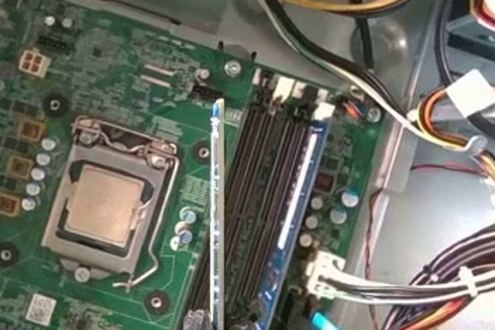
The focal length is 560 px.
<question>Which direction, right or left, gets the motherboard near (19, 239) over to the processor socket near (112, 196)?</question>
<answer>Right.</answer>
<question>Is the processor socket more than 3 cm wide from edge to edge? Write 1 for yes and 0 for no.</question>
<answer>1</answer>
